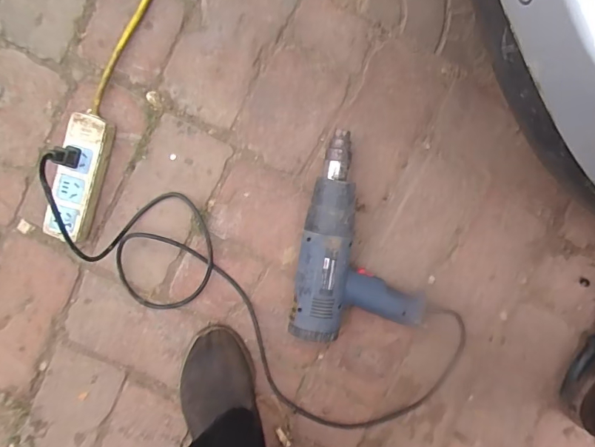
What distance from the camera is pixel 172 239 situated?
0.632m

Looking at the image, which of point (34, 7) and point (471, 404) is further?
point (471, 404)

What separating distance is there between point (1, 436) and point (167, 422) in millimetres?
244

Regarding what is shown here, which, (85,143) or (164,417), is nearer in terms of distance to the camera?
(85,143)

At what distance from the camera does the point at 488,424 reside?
2.243 feet

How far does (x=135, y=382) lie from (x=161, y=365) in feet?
0.160

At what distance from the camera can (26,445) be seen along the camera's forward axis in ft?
2.134

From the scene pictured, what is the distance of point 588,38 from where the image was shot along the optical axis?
0.228m

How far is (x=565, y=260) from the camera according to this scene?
65.9 cm

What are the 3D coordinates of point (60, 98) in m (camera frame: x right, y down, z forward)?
(-0.332, -0.176, 0.617)

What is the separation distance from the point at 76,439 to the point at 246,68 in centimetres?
59.9

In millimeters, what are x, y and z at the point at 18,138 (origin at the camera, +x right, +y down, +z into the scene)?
(-397, -122, 628)

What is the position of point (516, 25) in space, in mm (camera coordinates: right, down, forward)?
(140, -127, 282)

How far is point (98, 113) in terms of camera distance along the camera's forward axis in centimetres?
60.6

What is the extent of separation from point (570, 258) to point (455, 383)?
255mm

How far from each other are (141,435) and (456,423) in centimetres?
47.9

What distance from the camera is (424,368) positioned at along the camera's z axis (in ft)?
2.208

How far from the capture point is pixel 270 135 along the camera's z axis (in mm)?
623

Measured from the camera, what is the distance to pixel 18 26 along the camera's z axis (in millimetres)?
610

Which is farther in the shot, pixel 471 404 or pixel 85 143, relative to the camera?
pixel 471 404

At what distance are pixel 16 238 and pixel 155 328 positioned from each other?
0.238m
